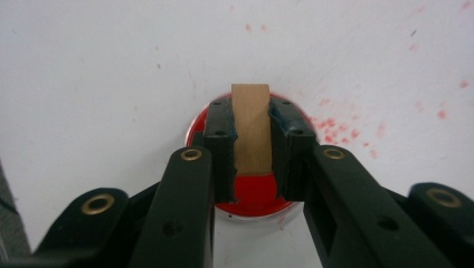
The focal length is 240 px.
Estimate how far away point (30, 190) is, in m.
0.154
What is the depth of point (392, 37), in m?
0.178
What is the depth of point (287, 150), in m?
0.082
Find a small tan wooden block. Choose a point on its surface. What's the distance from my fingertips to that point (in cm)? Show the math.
Where the fingertips would meet: at (247, 123), depth ≈ 10.8 cm
Small tan wooden block: at (252, 131), depth ≈ 10.2 cm
Ahead = object depth - fingertip depth = 10.2 - 10.8 = -0.6 cm
Right of the fingertips ≈ 0.2 cm
Down from the fingertips ≈ 0.3 cm
Straight-line distance = √(ahead² + right² + down²) = √((-0.6)² + 0.2² + 0.3²) = 0.7 cm
